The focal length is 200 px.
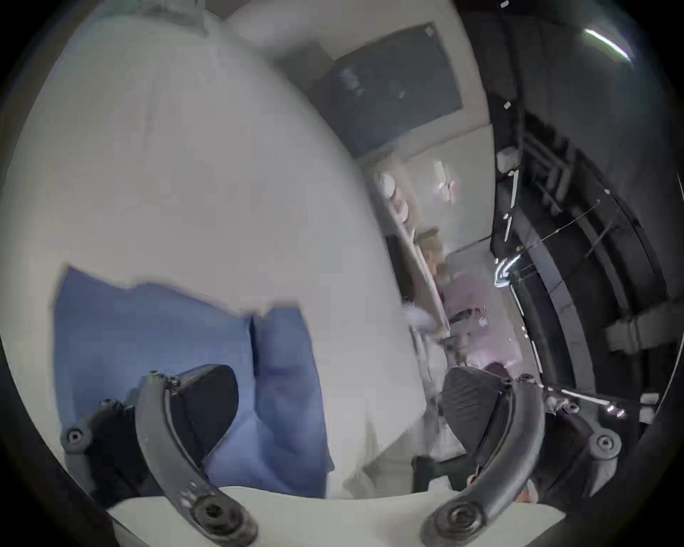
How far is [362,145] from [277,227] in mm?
3012

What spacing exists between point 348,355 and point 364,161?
10.009ft

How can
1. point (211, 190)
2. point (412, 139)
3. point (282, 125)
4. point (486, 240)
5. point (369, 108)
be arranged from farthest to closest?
point (486, 240), point (412, 139), point (369, 108), point (282, 125), point (211, 190)

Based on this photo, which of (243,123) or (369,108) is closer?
(243,123)

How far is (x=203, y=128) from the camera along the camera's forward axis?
0.189 meters

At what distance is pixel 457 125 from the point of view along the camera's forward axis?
2.289 m

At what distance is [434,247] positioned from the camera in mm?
4932

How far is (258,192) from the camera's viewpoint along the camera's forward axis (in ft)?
0.885

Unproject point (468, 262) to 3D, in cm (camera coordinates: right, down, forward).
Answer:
(405.9, -34.3, 574.6)

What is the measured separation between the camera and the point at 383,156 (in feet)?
8.577

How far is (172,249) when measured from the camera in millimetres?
135

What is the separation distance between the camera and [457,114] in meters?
2.125

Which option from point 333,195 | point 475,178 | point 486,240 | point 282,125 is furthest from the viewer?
point 486,240

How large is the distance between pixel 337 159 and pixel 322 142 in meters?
0.146

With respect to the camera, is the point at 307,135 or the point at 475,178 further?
the point at 475,178

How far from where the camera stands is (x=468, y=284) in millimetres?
5546

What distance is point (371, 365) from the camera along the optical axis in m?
0.420

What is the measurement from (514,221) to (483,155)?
1.603 meters

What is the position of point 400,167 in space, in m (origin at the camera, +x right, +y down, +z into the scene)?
(0.913, -1.666, 2.834)

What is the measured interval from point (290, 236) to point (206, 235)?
0.149 m

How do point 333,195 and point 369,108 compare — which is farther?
point 369,108

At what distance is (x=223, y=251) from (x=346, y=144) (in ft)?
10.039

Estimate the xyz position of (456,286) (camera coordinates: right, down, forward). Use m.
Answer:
(3.614, 0.419, 5.762)
